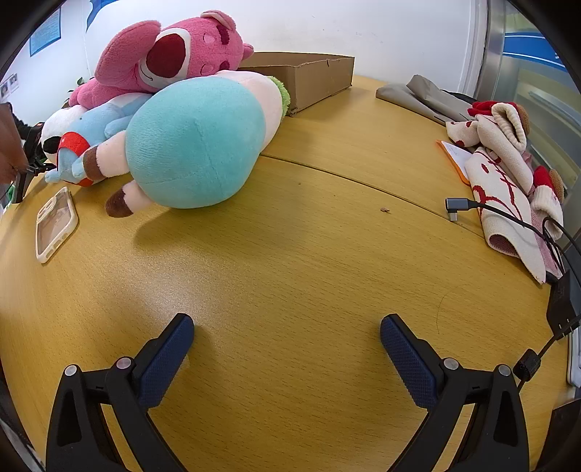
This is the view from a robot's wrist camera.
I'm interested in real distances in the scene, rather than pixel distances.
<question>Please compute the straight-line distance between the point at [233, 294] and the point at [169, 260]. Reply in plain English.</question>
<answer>Between the point at [233, 294] and the point at [169, 260], the distance is 5.8cm.</answer>
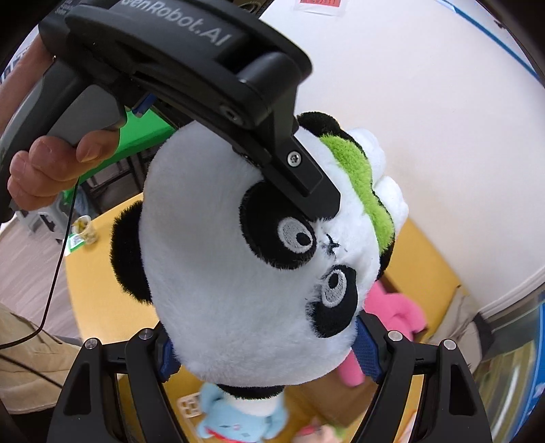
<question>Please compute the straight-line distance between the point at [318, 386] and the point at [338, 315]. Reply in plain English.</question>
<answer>Between the point at [318, 386] and the point at [338, 315], the distance is 42.9cm.</answer>
